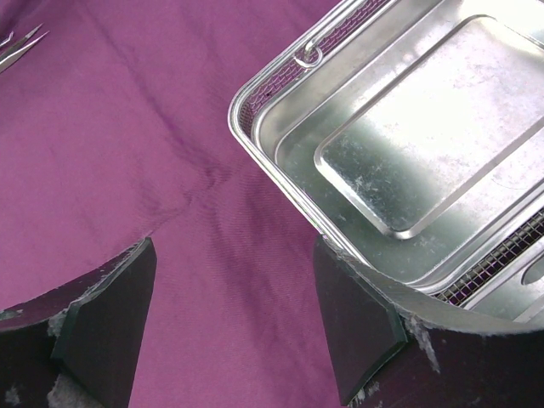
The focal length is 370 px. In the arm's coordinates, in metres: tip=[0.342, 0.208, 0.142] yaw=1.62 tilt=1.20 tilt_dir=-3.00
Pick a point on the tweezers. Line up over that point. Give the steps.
Tweezers: at (9, 57)
Going straight down, the gripper lands at: (276, 278)
Offset right in the picture ≈ -0.288 m
Offset up in the picture ≈ 0.250 m
Picture right, in the arm's axes = (cos(yaw), sin(yaw)) = (cos(1.62), sin(1.62)) = (-0.049, 0.999)
Picture up, in the arm's axes = (-sin(yaw), cos(yaw)) = (-0.999, -0.049)
Move = offset right * picture right + offset up * picture up = -0.288 * (-0.049, 0.999) + 0.250 * (-0.999, -0.049) = (-0.236, -0.300) m
Target = tip + move = (0.342, 0.208) + (-0.236, -0.300) = (0.106, -0.092) m
Distance to move = sqrt((-0.236)^2 + (-0.300)^2) = 0.382 m
Lined up before moving (within 0.02 m)? 0.382 >= 0.02, so no
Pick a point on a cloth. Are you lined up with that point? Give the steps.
Cloth: at (87, 157)
Going straight down, the gripper lands at: (276, 278)
Offset right in the picture ≈ -0.174 m
Offset up in the picture ≈ 0.117 m
Picture right, in the arm's axes = (cos(yaw), sin(yaw)) = (cos(1.62), sin(1.62)) = (-0.049, 0.999)
Picture up, in the arm's axes = (-sin(yaw), cos(yaw)) = (-0.999, -0.049)
Move = offset right * picture right + offset up * picture up = -0.174 * (-0.049, 0.999) + 0.117 * (-0.999, -0.049) = (-0.108, -0.180) m
Target = tip + move = (0.342, 0.208) + (-0.108, -0.180) = (0.234, 0.028) m
Distance to move = sqrt((-0.108)^2 + (-0.180)^2) = 0.210 m
Lined up (within 0.02 m)? 0.210 >= 0.02, so no
